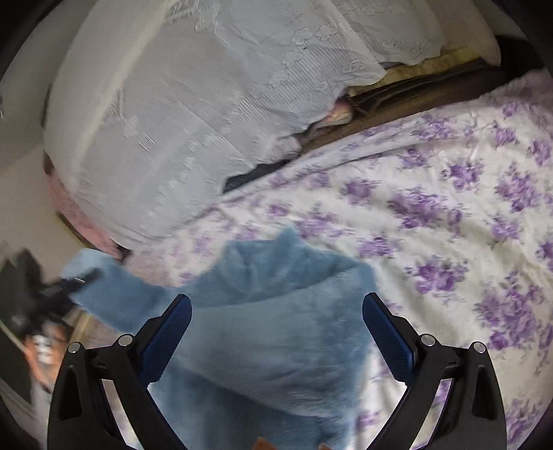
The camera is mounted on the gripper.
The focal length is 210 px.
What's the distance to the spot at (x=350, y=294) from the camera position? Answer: about 18.7 cm
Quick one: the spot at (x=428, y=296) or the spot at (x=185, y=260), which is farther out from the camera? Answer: the spot at (x=185, y=260)
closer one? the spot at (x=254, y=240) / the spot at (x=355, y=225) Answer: the spot at (x=355, y=225)
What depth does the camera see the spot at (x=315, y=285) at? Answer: about 21.9 cm
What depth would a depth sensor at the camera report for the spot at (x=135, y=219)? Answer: about 82.5 cm
